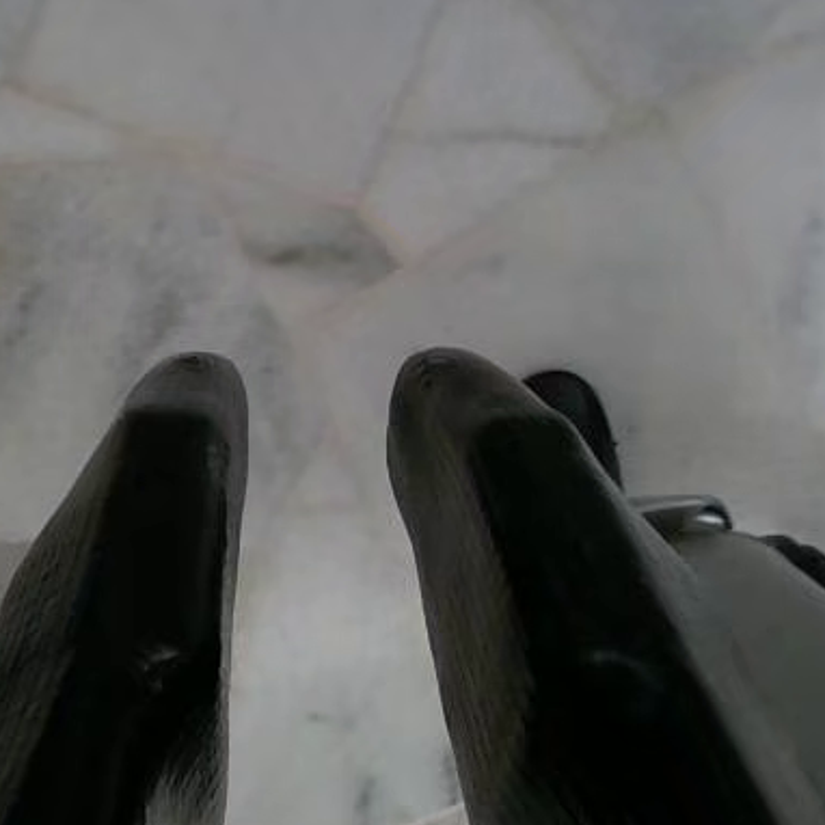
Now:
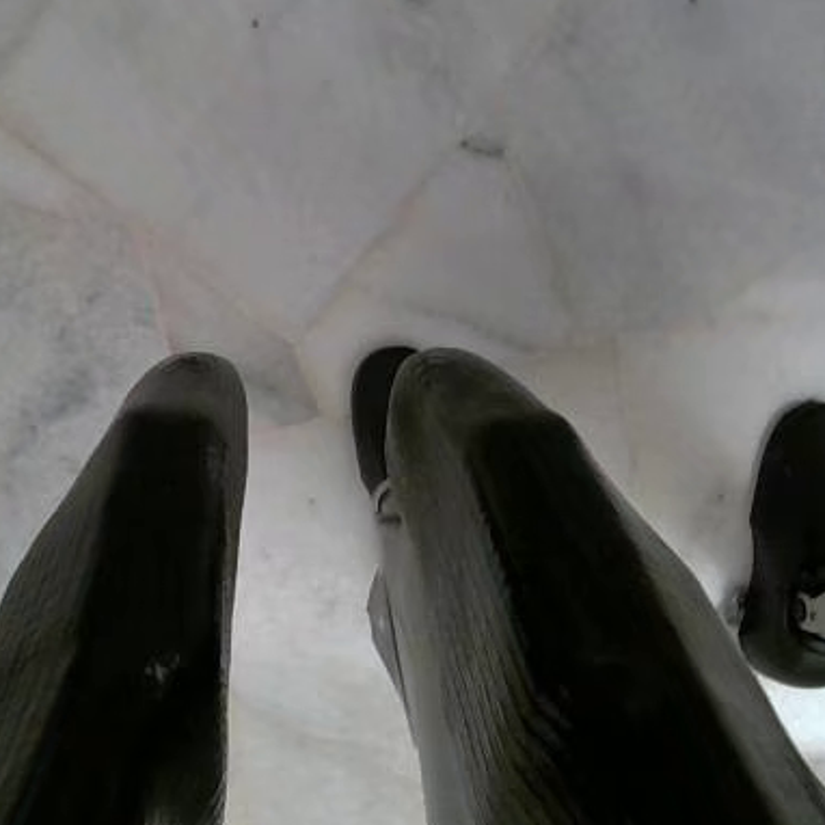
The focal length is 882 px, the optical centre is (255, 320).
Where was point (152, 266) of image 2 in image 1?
[205, 179]
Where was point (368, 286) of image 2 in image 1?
[408, 133]
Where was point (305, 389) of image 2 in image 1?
[379, 245]
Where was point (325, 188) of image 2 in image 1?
[342, 58]
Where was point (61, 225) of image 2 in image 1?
[113, 168]
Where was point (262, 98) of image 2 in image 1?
out of view
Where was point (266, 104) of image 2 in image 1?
[268, 2]
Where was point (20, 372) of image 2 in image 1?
[112, 312]
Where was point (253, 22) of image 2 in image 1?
out of view
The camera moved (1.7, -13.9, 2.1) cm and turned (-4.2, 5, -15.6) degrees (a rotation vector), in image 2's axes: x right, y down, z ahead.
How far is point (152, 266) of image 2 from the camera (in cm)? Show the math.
Match in image 1: (205, 179)
Lens distortion: small
Corrected for the turn = (205, 179) rotated by (4.2, -5, 15.6) degrees = (177, 92)
Shift in y = 92 - 266 = -174 px
Pixels from centre = 92 - 320 = -228 px
Depth = (focal length * move down - pixels from centre * move ahead) / shift = (882 * (-13.9) - (-228) * 2.1) / (-174) = (-12259.8 - (-478.8)) / (-174) = -11781 / (-174) = 67.7 cm
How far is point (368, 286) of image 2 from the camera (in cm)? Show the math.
Match in image 1: (408, 133)
Lens distortion: small
Corrected for the turn = (408, 133) rotated by (4.2, -5, 15.6) degrees = (386, 106)
Shift in y = 106 - 286 = -180 px
Pixels from centre = 106 - 320 = -214 px
Depth = (focal length * move down - pixels from centre * move ahead) / shift = (882 * (-13.9) - (-214) * 2.1) / (-180) = (-12259.8 - (-449.4)) / (-180) = -11810.4 / (-180) = 65.6 cm
